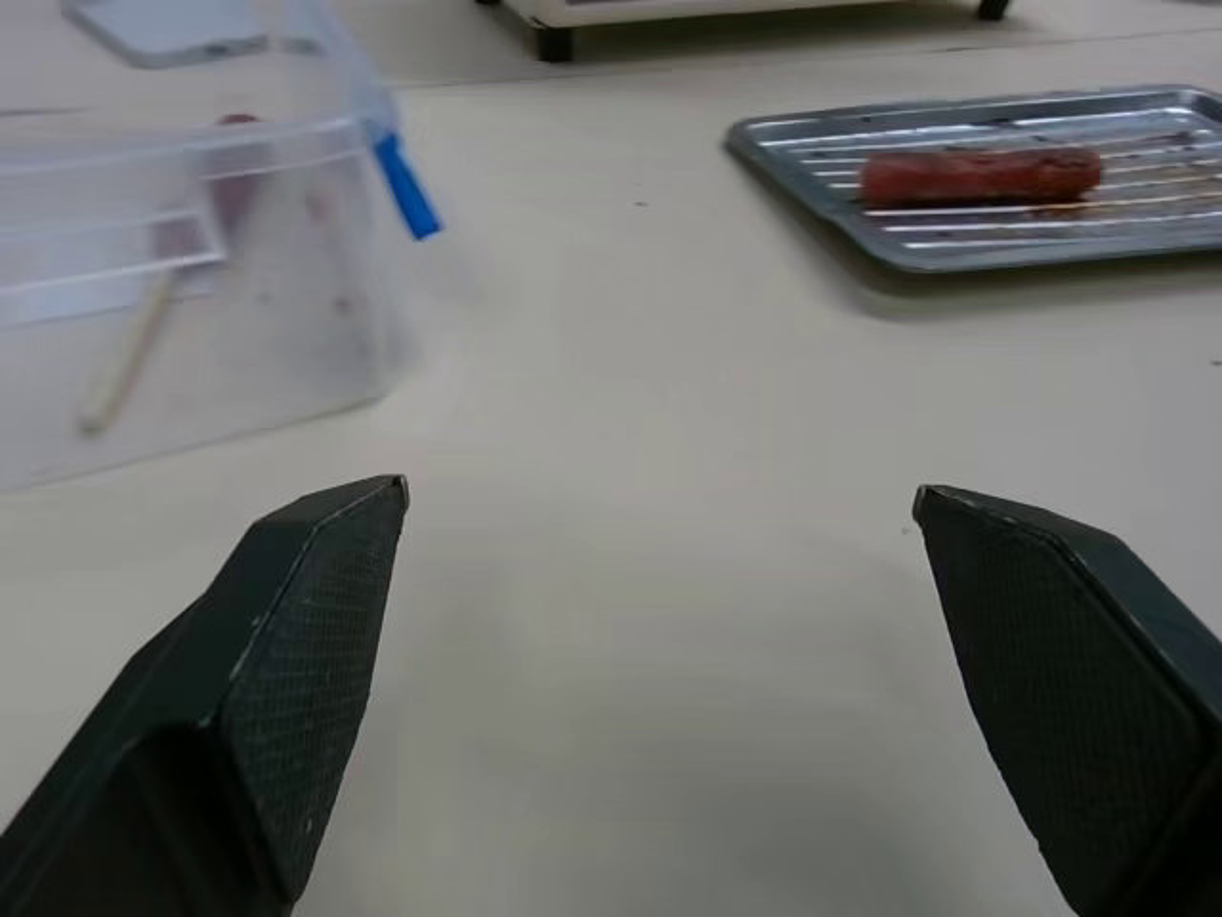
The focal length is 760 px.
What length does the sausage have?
Approx. 0.082 m
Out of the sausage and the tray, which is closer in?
The sausage
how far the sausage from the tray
Approx. 0.070 m
